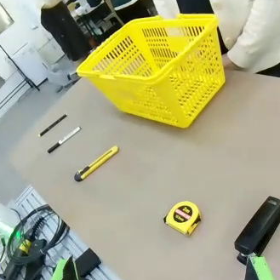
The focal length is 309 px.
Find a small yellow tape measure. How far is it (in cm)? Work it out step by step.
Position in the image: (183, 217)
Opposite edges: (175, 230), (193, 202)
Size in the image = √((193 − 175)² + (230 − 202)²) = 33 px
Real size ≈ 6.4 cm
Distance from the camera = focal length × real size / size in the image = 309 × 6.4 / 33 = 59.9 cm
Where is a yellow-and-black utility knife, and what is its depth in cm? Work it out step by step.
Position in the image: (96, 164)
Opposite edges: (75, 179), (118, 147)
Size in the image = √((118 − 75)² + (179 − 147)²) = 54 px
Real size ≈ 14.7 cm
Distance from the camera = focal length × real size / size in the image = 309 × 14.7 / 54 = 84.1 cm
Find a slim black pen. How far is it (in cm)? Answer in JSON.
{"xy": [54, 124], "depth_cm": 109.6}
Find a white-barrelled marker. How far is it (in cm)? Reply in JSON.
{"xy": [64, 140], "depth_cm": 98.4}
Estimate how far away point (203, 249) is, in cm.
53.4
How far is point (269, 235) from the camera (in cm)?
47.7
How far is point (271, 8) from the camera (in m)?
0.676
